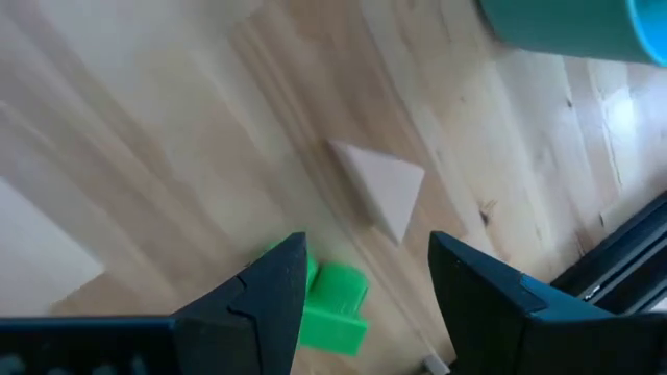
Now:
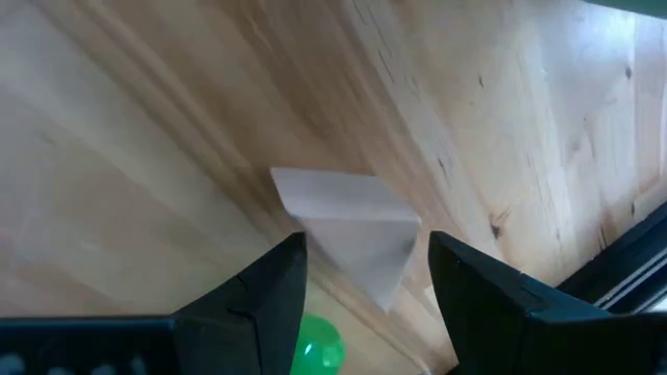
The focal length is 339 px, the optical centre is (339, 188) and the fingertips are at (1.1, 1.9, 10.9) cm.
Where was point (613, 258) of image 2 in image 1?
[591, 263]
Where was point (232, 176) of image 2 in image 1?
[305, 144]
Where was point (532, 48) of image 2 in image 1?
[495, 81]
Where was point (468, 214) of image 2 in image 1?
[461, 197]
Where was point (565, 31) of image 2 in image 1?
[517, 71]
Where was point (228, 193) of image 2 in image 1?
[300, 155]
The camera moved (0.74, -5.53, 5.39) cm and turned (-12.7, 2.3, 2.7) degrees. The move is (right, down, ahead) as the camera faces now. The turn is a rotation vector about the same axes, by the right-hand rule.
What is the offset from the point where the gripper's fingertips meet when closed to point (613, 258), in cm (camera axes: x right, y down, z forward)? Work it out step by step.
Same point in image 1: (591, 263)
Lens distortion: small
Corrected for the turn = (591, 263) rotated by (12.7, -2.3, -2.7) degrees = (567, 175)
Shift in y = 175 - 258 = -83 px
Pixels from centre = 175 - 188 = -13 px
Depth = (focal length × move down - pixels from centre × move ahead) / shift = (339 × (-5.53) - (-13) × 5.39) / (-83) = (-1874.67 - (-70.07)) / (-83) = -1804.6 / (-83) = 21.7 cm
Right of the camera ≈ 17.7 cm
Down from the camera ≈ 4.6 cm
Offset = (right, down, depth) - fingertips = (17.7, 4.6, 21.7) - (1.1, 1.9, 10.9) = (16.6, 2.7, 10.8) cm
Between the fingers? no
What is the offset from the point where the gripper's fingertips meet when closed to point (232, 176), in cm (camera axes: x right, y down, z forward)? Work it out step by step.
Same point in image 1: (305, 144)
Lens distortion: small
Corrected for the turn = (305, 144) rotated by (12.7, -2.3, -2.7) degrees = (285, 66)
Shift in y = 66 - 176 = -110 px
Pixels from centre = 66 - 188 = -122 px
Depth = (focal length × move down - pixels from centre × move ahead) / shift = (339 × (-5.53) - (-122) × 5.39) / (-110) = (-1874.67 - (-657.58)) / (-110) = -1217.09 / (-110) = 11.1 cm
Right of the camera = (x - centre x) × depth / focal length = (232 - 339) × 11.1 / 339 = -3.5 cm
Down from the camera = (y - centre y) × depth / focal length = (176 - 188) × 11.1 / 339 = -0.4 cm
Offset = (right, down, depth) - fingertips = (-3.5, -0.4, 11.1) - (1.1, 1.9, 10.9) = (-4.6, -2.3, 0.2) cm
Between the fingers? no
